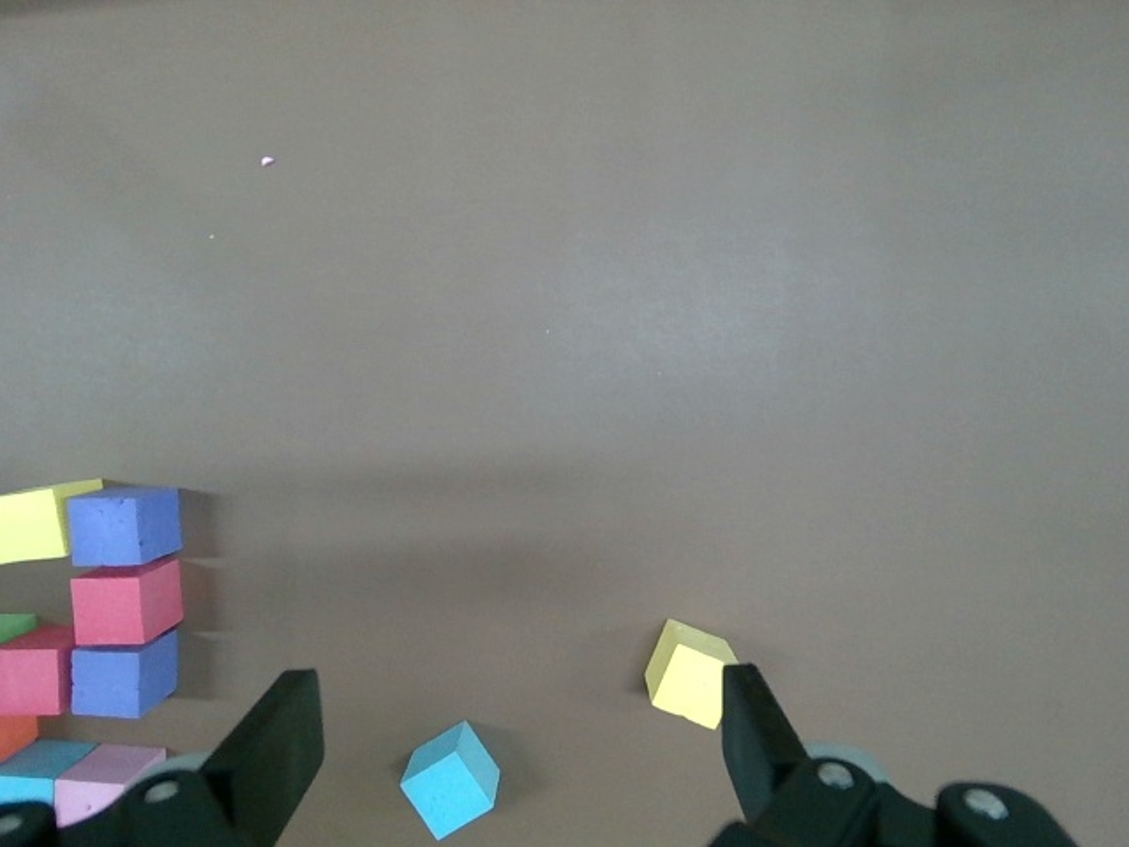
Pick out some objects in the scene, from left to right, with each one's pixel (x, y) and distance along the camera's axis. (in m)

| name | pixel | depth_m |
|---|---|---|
| yellow cube | [34, 526] | 0.564 |
| pink cube | [36, 666] | 0.585 |
| blue cube | [115, 682] | 0.587 |
| blue cube | [120, 526] | 0.573 |
| pink cube | [124, 606] | 0.580 |
| blue cube | [450, 780] | 0.588 |
| yellow cube | [683, 676] | 0.572 |

